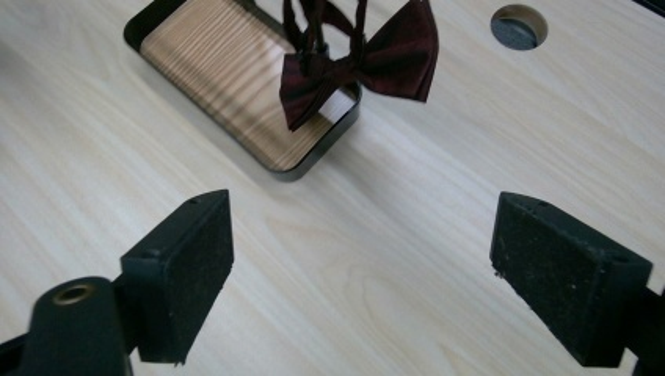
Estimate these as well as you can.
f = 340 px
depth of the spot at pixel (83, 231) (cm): 28
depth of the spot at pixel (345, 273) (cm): 26
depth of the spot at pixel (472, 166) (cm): 27
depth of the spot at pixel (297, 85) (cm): 24
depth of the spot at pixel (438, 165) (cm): 27
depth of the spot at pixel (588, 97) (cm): 28
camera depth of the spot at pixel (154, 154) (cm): 29
